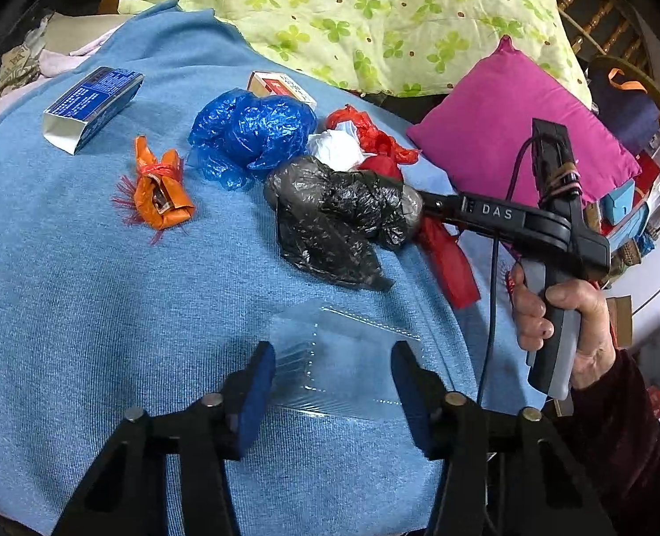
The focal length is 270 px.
1. The pink cushion at (x=516, y=124) or the orange wrapper at (x=160, y=186): which one is farther away from the camera? Return JSON.
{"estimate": "pink cushion"}
2. The blue bag at (x=251, y=129) or the white wad at (x=337, y=149): which one is farther away from the camera? Return JSON.
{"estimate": "white wad"}
3. The surface at (x=426, y=121) or the crumpled black bag at (x=343, y=213): which one is farther away from the camera? Return JSON.
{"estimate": "surface at (x=426, y=121)"}
4. The surface at (x=279, y=400) or the surface at (x=135, y=403): which one is farther away from the camera? Return JSON.
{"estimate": "surface at (x=279, y=400)"}
5. The surface at (x=449, y=325) or the surface at (x=209, y=446): which one is farther away from the camera? Return JSON.
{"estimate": "surface at (x=449, y=325)"}
6. what is distance of the surface at (x=554, y=375) to the camera
Use centimeters. Return JSON.
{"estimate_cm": 14.5}
7. What's the depth to the surface at (x=415, y=199), in centimeters? Return JSON.
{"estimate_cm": 18.9}
